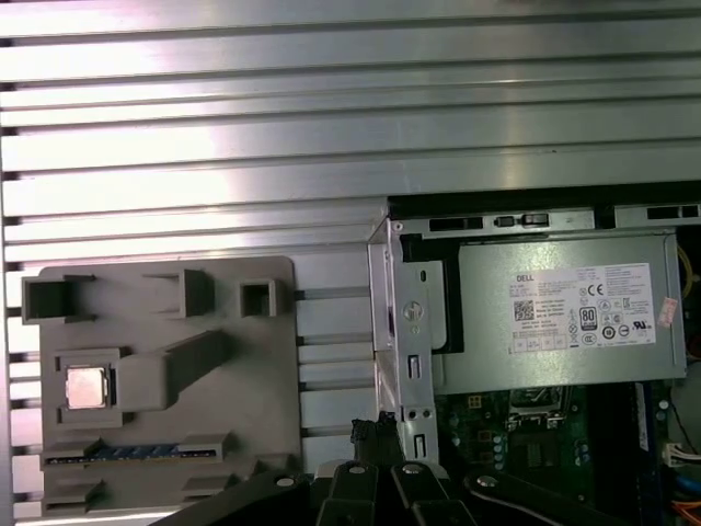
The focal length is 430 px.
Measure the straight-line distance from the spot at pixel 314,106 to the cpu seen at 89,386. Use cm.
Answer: 30.6 cm
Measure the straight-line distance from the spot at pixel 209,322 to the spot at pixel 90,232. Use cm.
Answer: 13.4 cm
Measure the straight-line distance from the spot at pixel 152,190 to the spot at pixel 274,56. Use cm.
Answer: 16.2 cm
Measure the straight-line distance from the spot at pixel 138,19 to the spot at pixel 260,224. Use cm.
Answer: 21.7 cm
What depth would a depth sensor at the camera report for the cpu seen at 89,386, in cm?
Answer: 35.4 cm
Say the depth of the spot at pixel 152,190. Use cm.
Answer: 38.2 cm
